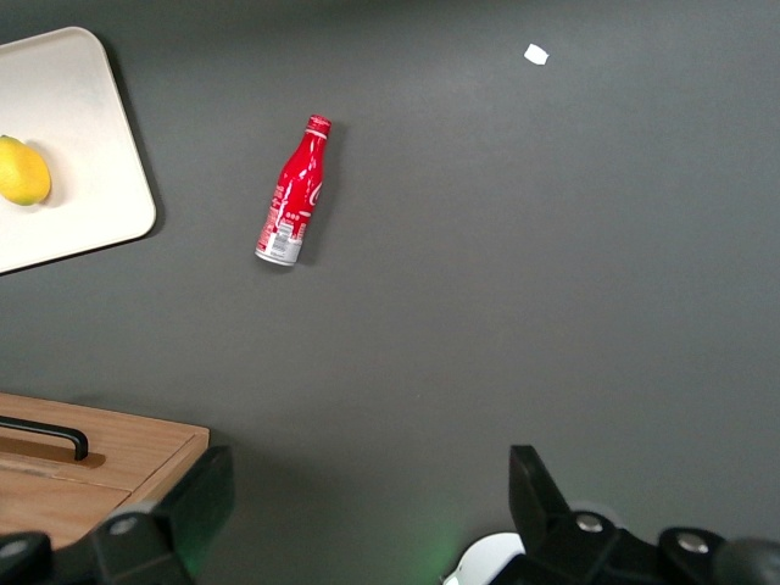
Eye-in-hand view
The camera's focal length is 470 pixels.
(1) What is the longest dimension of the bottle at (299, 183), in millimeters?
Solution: Approx. 191 millimeters
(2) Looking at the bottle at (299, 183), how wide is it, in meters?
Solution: Approx. 0.050 meters
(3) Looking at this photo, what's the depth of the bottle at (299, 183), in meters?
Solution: Approx. 0.576 meters
